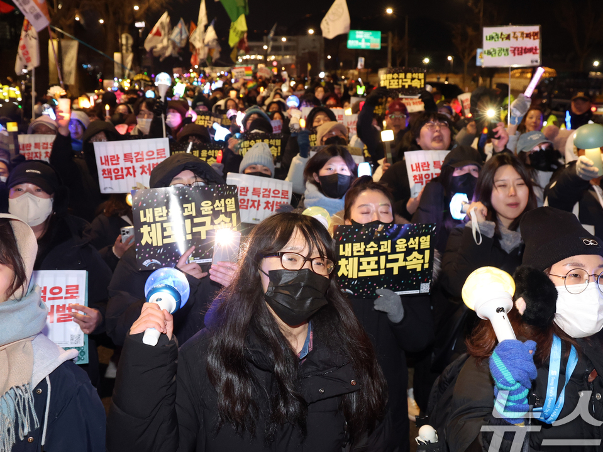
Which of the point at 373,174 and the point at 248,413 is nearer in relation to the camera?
the point at 248,413

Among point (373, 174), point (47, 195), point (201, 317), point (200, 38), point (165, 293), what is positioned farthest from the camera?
point (200, 38)

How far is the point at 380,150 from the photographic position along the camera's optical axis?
9.89 metres

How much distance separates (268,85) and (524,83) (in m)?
24.3

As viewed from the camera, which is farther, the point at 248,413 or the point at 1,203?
the point at 1,203

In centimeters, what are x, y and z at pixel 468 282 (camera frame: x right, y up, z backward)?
(59, -20, -216)

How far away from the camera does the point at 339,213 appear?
4262 millimetres

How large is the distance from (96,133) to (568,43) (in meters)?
69.9

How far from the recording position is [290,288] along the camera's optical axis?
7.47ft

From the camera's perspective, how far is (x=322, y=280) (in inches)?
91.3

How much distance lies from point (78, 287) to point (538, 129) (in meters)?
7.76

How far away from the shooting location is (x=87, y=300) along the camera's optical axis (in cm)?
353

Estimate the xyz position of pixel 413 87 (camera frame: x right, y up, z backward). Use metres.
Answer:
(2.27, 2.80, -12.35)

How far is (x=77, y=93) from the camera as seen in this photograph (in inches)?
1231

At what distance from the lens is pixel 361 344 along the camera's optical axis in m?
2.39

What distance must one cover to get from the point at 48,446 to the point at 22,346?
1.30 feet

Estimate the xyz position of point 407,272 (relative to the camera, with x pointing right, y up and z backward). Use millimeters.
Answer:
(599, -262, -3457)

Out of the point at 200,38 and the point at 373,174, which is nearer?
the point at 373,174

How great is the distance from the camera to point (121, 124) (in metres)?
11.1

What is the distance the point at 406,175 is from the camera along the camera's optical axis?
21.0 feet

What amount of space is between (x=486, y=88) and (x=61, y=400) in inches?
398

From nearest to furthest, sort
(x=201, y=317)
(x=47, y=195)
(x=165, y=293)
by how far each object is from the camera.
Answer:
1. (x=165, y=293)
2. (x=201, y=317)
3. (x=47, y=195)

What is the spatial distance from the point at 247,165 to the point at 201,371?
4.08m
